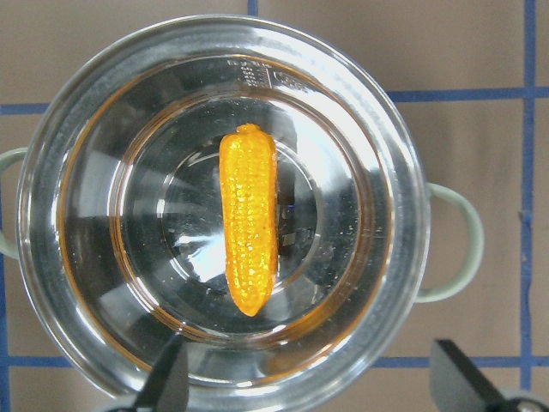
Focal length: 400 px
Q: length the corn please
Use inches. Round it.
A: 5 inches.
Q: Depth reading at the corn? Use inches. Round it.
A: 11 inches.
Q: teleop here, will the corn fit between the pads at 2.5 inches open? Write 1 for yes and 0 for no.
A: 1
